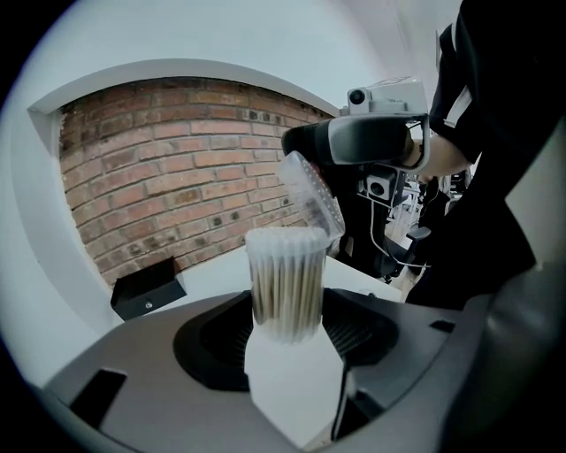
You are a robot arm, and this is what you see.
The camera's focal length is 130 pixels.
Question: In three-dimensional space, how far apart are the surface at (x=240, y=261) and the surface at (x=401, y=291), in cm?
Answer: 57.7 cm.

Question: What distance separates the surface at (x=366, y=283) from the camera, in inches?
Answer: 14.2 in.

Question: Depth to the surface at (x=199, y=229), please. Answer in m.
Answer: 0.452 m.

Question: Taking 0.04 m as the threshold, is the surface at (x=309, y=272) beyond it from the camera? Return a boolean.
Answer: True

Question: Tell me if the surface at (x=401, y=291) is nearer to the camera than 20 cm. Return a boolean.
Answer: False

